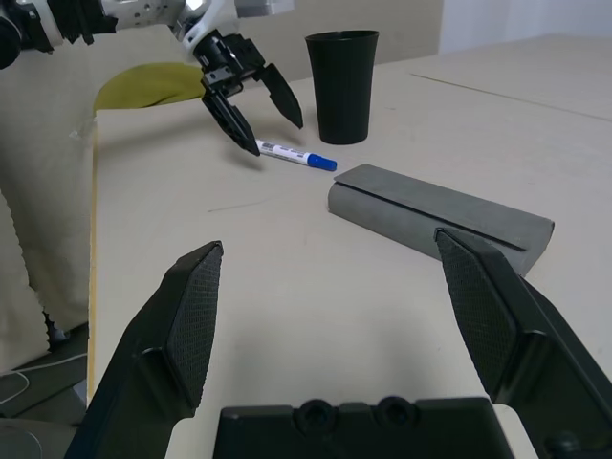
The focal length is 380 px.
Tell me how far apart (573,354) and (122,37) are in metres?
1.075

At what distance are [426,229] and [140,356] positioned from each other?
201mm

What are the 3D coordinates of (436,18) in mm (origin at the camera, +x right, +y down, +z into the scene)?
(466, -727, 1289)

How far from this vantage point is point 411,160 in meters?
0.372

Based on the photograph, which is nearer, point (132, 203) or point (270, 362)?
point (270, 362)

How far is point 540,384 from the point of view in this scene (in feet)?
0.262

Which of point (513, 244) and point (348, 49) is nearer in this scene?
point (513, 244)

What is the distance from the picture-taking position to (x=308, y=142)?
0.439 meters

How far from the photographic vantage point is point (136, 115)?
0.564 m

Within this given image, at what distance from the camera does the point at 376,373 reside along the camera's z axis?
184mm

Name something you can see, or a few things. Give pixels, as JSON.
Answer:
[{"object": "grey glasses case", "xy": [440, 215]}]

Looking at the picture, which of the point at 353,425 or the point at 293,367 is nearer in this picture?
the point at 353,425

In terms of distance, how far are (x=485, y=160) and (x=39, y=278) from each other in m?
1.236

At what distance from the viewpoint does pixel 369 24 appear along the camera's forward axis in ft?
3.916

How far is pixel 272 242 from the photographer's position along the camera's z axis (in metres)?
0.276

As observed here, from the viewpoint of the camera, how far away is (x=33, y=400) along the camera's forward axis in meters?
1.037

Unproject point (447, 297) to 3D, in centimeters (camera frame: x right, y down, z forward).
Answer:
(8.8, 4.2, 22.7)

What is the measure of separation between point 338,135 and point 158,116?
0.298 metres
